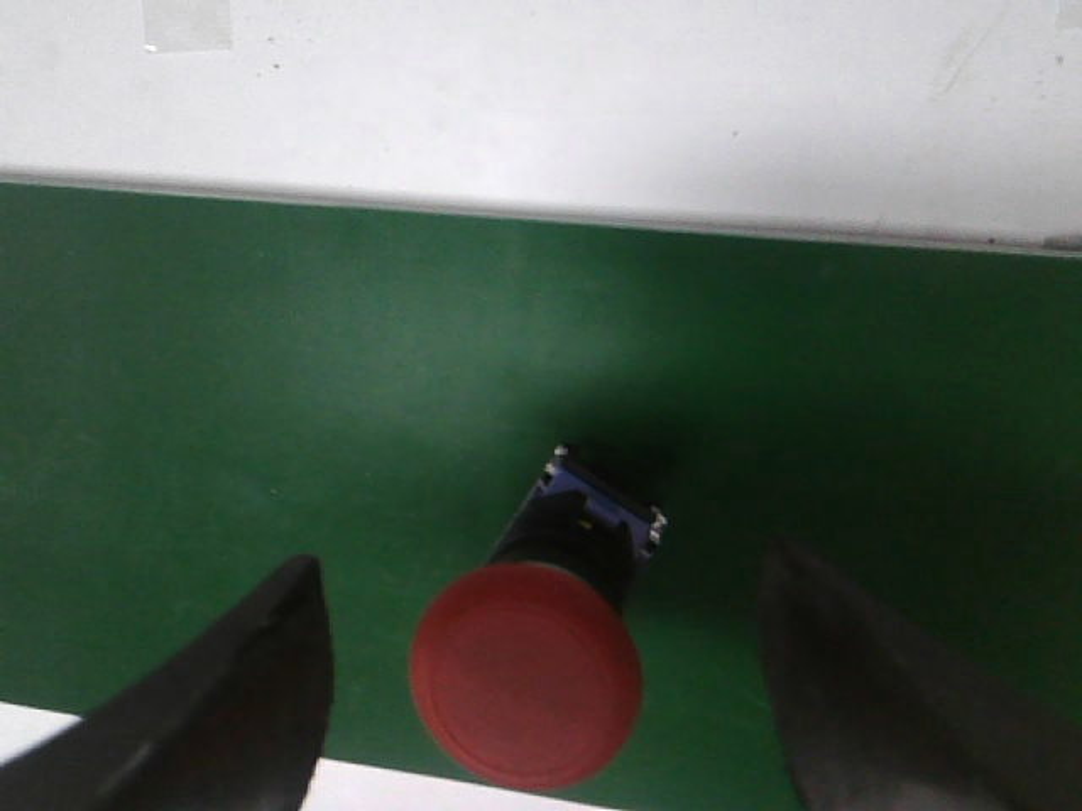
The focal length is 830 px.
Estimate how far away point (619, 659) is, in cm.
12.5
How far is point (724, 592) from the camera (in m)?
0.201
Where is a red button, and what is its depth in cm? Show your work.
Position in the image: (524, 666)
Opposite edges: (411, 676), (641, 676)
Apparent size = 641 - 411 = 230 px
Real size ~ 3.6 cm
Depth = focal length * real size / apparent size = 830 * 3.6 / 230 = 13.0 cm
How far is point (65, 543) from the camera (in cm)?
23.5
